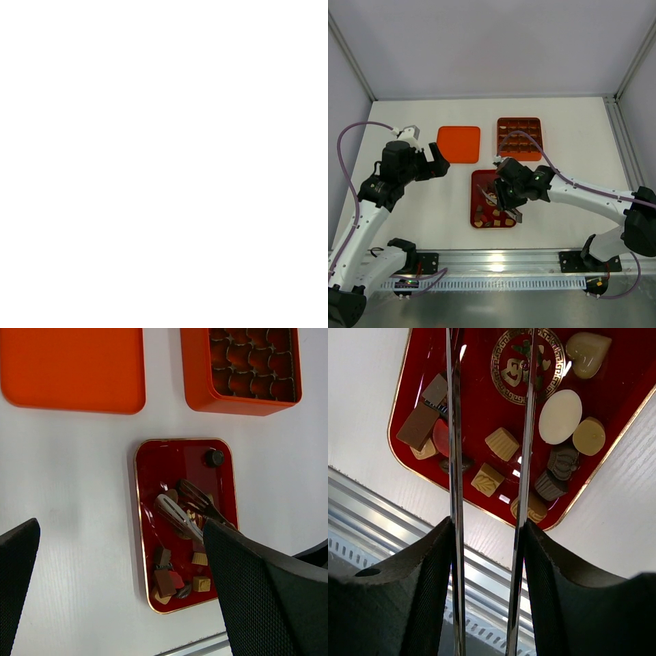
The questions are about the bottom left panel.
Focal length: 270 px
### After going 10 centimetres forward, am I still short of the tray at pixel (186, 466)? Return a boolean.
true

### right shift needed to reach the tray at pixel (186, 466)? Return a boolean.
true

